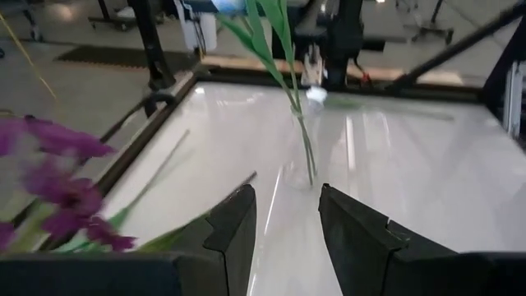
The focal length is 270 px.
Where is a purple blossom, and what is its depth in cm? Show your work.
Position in the image: (101, 233)
Opposite edges: (88, 225), (130, 248)
Size in the image = √((130 − 88)² + (248 − 225)²) = 48 px
Physical size ≈ 2.6 cm
Depth = focal length × physical size / size in the image = 270 × 2.6 / 48 = 14.6 cm
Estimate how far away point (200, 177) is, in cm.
46.3
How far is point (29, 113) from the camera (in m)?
2.15
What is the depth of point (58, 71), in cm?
271.4
